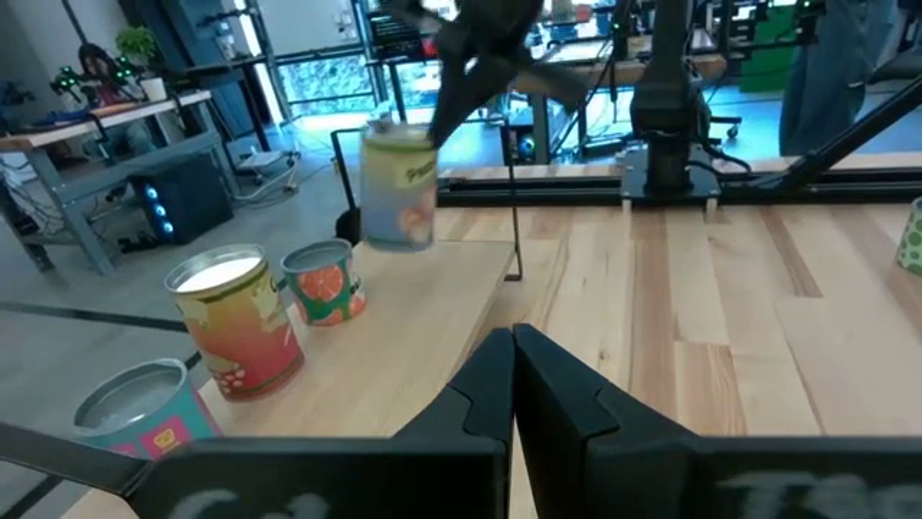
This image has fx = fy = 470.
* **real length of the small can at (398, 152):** 113 millimeters
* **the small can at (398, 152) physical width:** 63 millimeters
